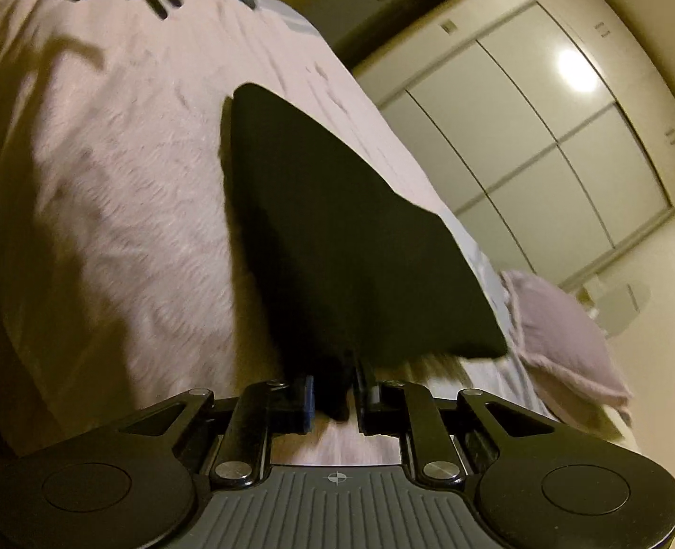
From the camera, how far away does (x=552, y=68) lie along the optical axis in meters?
1.717

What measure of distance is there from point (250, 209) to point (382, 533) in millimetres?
188

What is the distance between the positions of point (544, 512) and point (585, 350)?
101.7 centimetres

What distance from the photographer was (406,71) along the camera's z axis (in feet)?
6.711

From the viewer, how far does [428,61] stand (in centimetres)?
197.8

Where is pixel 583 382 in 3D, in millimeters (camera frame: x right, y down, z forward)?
(668, 290, 733)

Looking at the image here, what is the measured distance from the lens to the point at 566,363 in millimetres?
758

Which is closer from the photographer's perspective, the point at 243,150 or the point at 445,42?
the point at 243,150

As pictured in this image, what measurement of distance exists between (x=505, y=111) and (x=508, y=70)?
12.14 inches

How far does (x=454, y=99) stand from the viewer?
200.6 centimetres

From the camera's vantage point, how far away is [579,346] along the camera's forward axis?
79.4 cm

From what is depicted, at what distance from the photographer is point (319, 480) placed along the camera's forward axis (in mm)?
52

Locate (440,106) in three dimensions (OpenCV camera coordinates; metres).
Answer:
(0.686, -1.113, 2.047)

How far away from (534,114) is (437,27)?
0.887 meters

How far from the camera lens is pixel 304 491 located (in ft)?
0.158

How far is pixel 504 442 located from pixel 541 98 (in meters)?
2.510

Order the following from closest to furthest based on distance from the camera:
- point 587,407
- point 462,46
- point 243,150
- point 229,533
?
point 229,533
point 243,150
point 587,407
point 462,46

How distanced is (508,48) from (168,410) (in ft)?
8.583

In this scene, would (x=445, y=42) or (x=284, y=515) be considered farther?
(x=445, y=42)

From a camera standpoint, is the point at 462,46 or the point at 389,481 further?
the point at 462,46

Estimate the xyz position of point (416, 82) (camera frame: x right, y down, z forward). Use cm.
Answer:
(53.9, -129.9, 204.9)

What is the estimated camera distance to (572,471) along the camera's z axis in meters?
0.047

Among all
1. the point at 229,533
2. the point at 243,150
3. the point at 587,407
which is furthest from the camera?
the point at 587,407
